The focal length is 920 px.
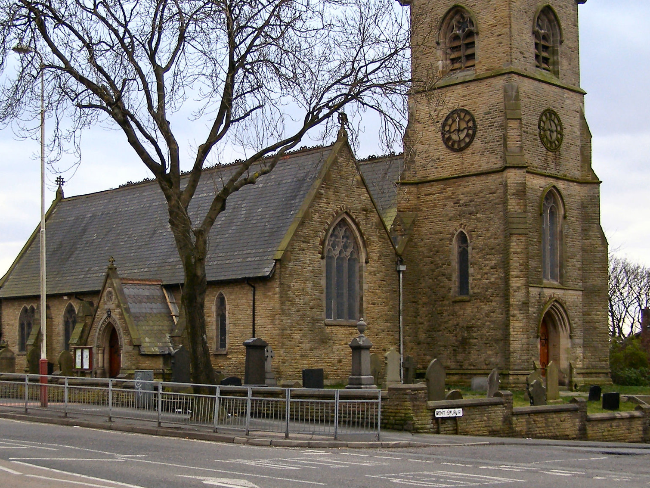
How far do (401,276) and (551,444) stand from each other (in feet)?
41.2

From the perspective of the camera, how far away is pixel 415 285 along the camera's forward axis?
35530 mm

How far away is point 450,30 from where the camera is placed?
1409 inches

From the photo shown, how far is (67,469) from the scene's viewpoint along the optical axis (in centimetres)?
1312

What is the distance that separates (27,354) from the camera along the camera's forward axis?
39.5 m

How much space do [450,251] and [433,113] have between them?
538 centimetres

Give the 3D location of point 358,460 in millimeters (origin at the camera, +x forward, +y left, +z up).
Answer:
(15958, -584, -3740)

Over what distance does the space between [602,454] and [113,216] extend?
89.0 ft

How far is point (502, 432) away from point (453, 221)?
1188cm

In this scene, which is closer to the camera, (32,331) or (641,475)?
(641,475)

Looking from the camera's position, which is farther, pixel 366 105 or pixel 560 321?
pixel 560 321

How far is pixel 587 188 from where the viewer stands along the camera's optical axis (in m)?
36.3

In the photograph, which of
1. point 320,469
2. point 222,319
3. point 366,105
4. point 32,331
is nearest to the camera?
point 320,469

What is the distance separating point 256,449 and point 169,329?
16.2 meters

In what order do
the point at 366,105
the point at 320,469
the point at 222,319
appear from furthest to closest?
the point at 222,319
the point at 366,105
the point at 320,469

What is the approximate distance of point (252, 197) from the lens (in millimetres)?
34630

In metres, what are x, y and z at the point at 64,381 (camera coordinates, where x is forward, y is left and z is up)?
(23.63, 6.73, -3.55)

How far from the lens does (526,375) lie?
106 feet

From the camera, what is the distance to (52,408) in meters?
24.0

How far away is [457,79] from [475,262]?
7.04m

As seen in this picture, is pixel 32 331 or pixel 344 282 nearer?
pixel 344 282

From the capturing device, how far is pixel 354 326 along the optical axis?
32.6 metres

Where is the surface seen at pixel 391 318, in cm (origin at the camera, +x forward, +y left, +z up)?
(3432, -247, -277)
